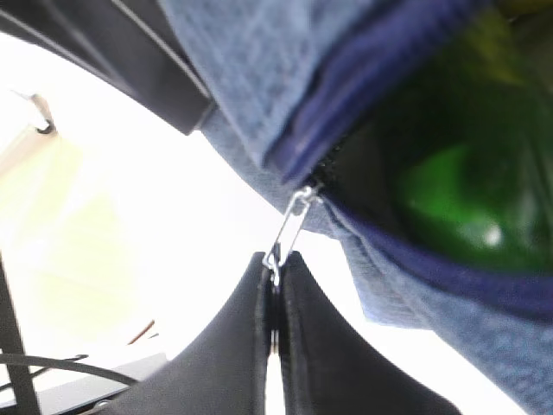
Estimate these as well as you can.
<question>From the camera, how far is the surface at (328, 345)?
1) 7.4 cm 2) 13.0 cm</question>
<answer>1</answer>
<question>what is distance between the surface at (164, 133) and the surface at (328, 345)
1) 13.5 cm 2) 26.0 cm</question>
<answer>2</answer>
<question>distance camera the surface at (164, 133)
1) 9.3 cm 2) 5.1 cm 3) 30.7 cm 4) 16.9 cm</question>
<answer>3</answer>
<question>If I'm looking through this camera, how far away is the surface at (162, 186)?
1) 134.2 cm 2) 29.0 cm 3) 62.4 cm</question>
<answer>2</answer>
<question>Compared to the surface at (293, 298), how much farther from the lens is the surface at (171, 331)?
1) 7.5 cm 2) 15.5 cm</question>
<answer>2</answer>
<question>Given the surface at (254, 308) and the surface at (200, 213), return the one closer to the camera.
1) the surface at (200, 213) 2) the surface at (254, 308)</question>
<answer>2</answer>
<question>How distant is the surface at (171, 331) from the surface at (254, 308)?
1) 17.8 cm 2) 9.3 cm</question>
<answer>1</answer>
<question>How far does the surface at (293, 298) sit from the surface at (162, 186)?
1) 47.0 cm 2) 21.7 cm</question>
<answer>2</answer>
